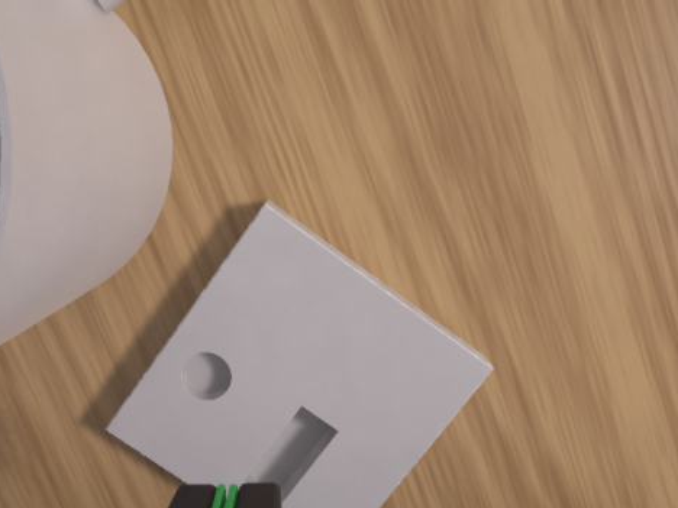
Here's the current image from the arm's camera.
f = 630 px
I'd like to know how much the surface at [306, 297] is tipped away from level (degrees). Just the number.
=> 0
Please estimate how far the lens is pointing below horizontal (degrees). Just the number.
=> 81
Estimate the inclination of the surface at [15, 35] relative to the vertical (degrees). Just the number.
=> 0
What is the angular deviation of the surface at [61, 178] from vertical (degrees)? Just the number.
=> 0
